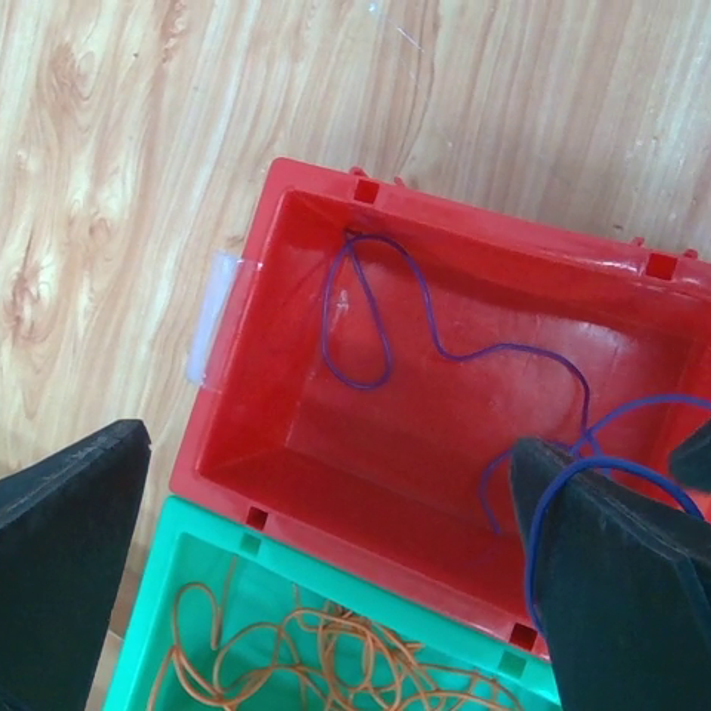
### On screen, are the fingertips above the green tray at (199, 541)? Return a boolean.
true

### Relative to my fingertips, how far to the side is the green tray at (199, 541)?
4.7 cm left

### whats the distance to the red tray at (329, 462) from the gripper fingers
13.6 cm

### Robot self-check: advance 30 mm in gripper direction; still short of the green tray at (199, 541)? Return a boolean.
false

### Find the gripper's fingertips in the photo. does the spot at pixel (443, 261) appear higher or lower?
higher

